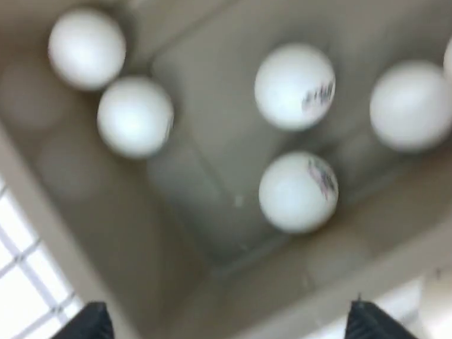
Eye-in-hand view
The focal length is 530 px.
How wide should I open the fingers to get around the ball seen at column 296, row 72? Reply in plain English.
About 37mm, judging by the image.
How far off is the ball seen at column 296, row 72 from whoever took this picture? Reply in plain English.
Close to 240mm.
